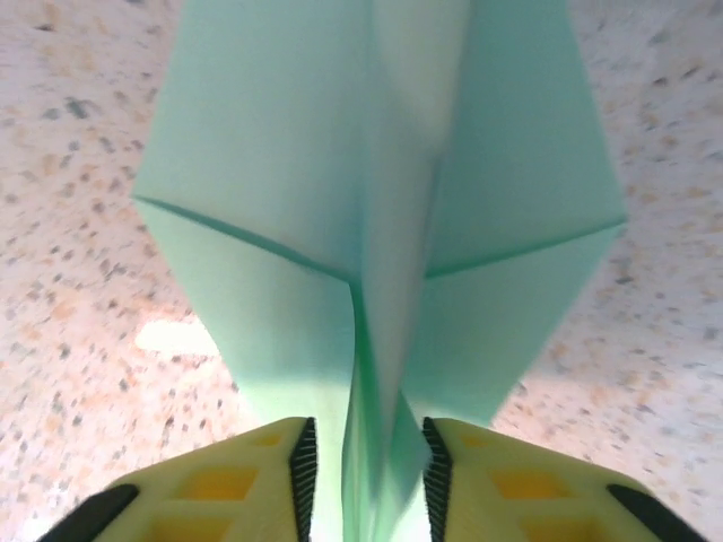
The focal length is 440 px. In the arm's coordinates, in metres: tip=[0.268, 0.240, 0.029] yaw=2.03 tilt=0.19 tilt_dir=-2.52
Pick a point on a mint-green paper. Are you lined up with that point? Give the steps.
Mint-green paper: pixel (377, 197)
Going straight down, the gripper lands at: (371, 399)
Offset right in the image ~ 0.003 m
Offset up in the image ~ 0.049 m
Image right, in the arm's axes = (cos(yaw), sin(yaw)) = (cos(2.03), sin(2.03)) = (-0.443, 0.896)
Image up, in the arm's axes = (-sin(yaw), cos(yaw)) = (-0.896, -0.443)
Move = offset right * image right + offset up * image up = 0.003 * (-0.443, 0.896) + 0.049 * (-0.896, -0.443) = (-0.045, -0.019) m
Goal = tip + move = (0.268, 0.240) + (-0.045, -0.019) = (0.223, 0.221) m
Distance to move = sqrt((-0.045)**2 + (-0.019)**2) = 0.049 m
Lined up (within 0.02 m)? 0.049 >= 0.02, so no
